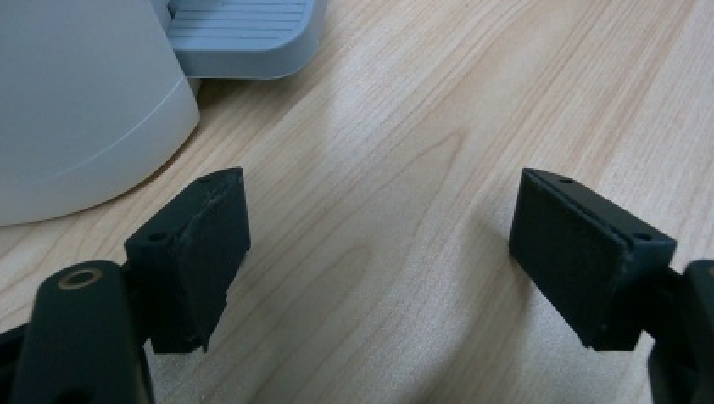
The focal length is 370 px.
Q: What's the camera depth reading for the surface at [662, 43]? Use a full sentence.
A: Measured from the camera, the surface at [662, 43] is 0.139m away.
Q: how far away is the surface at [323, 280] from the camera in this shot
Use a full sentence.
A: The image puts the surface at [323, 280] at a depth of 0.099m.
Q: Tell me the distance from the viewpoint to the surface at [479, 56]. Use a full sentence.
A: Relative to the camera, the surface at [479, 56] sits at a depth of 0.135m.
